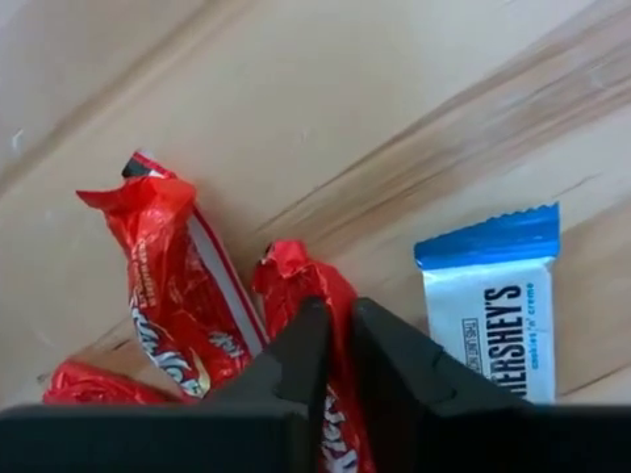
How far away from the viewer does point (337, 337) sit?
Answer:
about 3.9 inches
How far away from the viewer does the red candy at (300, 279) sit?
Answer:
about 4.2 inches
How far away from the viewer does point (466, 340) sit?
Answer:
about 4.2 inches
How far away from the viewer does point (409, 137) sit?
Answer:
about 4.2 inches
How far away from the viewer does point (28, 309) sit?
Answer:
about 5.1 inches
